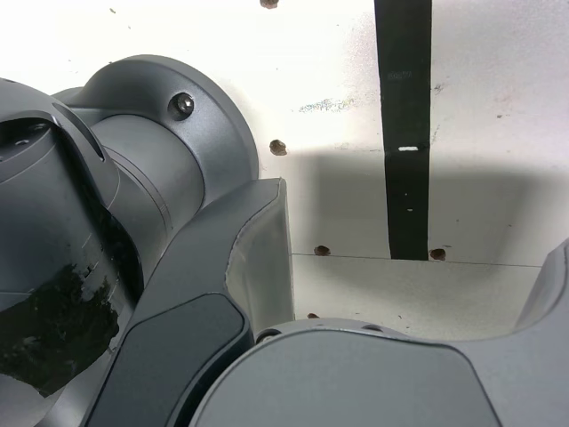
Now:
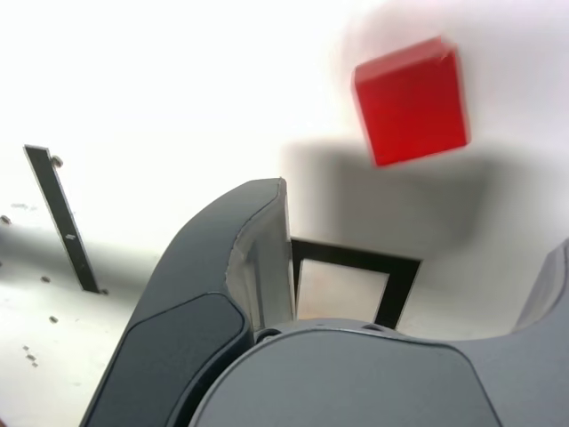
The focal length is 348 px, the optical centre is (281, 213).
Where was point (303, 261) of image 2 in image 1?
out of view
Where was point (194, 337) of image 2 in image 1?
on the gripper
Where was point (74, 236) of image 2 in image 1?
[416, 146]
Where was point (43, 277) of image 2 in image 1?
[318, 248]
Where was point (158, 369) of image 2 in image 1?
on the gripper
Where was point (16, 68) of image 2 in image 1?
out of view
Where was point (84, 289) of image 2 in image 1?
[393, 256]
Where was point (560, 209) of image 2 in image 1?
out of view
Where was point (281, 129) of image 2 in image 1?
out of view
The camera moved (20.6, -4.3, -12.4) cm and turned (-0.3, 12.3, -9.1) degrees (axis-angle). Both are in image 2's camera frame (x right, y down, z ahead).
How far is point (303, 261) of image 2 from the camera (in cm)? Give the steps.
Same point in image 1: out of view, so can't triangulate
Estimated depth ≈ 25.2 cm
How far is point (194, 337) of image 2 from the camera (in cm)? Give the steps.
Same point in image 1: it moves with the camera, so can't triangulate
Estimated depth ≈ 6.7 cm
